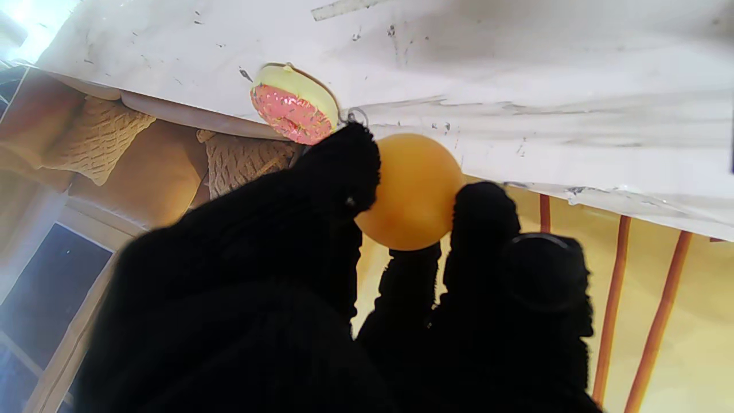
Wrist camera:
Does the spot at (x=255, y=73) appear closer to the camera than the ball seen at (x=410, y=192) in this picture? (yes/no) no
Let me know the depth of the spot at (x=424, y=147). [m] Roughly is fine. 0.12 m
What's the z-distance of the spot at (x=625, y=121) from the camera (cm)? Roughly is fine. 20 cm
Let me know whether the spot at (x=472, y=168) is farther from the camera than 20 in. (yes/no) no
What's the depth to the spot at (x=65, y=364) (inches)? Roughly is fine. 19 in
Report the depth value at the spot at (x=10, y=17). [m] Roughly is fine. 0.37 m
